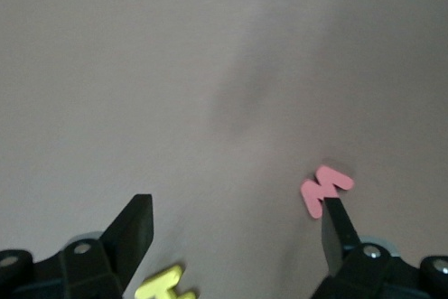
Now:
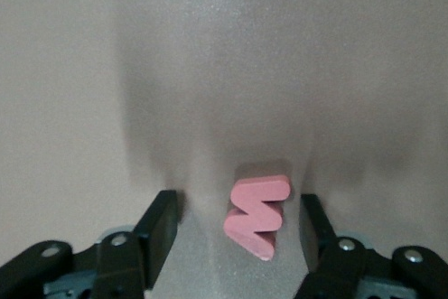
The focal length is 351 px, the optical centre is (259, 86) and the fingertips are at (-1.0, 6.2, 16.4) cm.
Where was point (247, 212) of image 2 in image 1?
[321, 185]
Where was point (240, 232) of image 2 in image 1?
[310, 195]
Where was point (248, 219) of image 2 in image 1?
[319, 189]
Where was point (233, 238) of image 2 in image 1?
[304, 197]
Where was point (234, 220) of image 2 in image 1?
[309, 186]
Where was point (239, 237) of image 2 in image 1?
[308, 198]
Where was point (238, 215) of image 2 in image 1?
[313, 184]
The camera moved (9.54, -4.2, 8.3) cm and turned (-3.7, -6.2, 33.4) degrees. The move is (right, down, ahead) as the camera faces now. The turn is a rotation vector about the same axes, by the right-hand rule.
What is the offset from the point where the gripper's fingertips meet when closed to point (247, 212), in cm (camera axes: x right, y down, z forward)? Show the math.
Same point in image 1: (321, 185)
Lens distortion: small
Without the rotation = (321, 185) rotated by (3.7, 6.2, -33.4) degrees = (397, 103)
Shift in x = 397 − 247 = 150 px
Pixels from centre = 397 − 259 = 138 px
Depth = (focal length × move right − pixels from centre × move ahead) / shift = (351 × 9.54 − 138 × 8.3) / 150 = (3348.54 − 1145.4) / 150 = 2203.14 / 150 = 14.7 cm
Right of the camera = (x − centre x) × depth / focal length = (247 − 259) × 14.7 / 351 = -0.5 cm
Down from the camera = (y − centre y) × depth / focal length = (212 − 86) × 14.7 / 351 = 5.3 cm
From the fingertips = (right, down, depth) − fingertips = (-0.5, 5.3, 14.7) − (-1.0, 6.2, 16.4) = (0.5, -0.9, -1.7) cm
Between the fingers? maybe
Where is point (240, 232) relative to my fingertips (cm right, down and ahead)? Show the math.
Same point in image 1: (310, 195)
Lens distortion: small
Without the rotation = (310, 195) rotated by (3.7, 6.2, -33.4) degrees = (393, 117)
Shift in x = 393 − 240 = 153 px
Pixels from centre = 393 − 259 = 134 px
Depth = (focal length × move right − pixels from centre × move ahead) / shift = (351 × 9.54 − 134 × 8.3) / 153 = (3348.54 − 1112.2) / 153 = 2236.34 / 153 = 14.6 cm
Right of the camera = (x − centre x) × depth / focal length = (240 − 259) × 14.6 / 351 = -0.8 cm
Down from the camera = (y − centre y) × depth / focal length = (232 − 86) × 14.6 / 351 = 6.1 cm
From the fingertips = (right, down, depth) − fingertips = (-0.8, 6.1, 14.6) − (-1.0, 6.2, 16.4) = (0.2, -0.1, -1.8) cm
Between the fingers? yes
